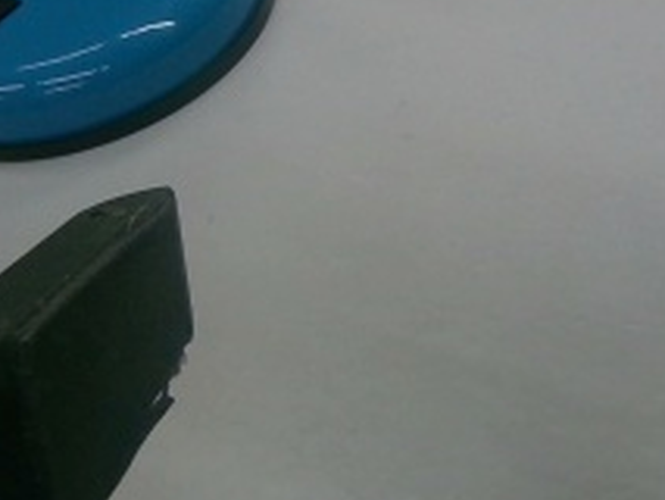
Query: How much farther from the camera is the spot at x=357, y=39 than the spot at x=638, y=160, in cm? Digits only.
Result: 5.1
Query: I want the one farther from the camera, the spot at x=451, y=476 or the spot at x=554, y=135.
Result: spot at x=554, y=135
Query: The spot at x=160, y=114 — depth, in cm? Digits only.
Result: 22.4
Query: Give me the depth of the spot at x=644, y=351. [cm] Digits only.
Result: 14.9
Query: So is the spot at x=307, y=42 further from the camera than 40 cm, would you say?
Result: no
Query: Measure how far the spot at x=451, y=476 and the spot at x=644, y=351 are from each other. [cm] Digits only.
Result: 5.3
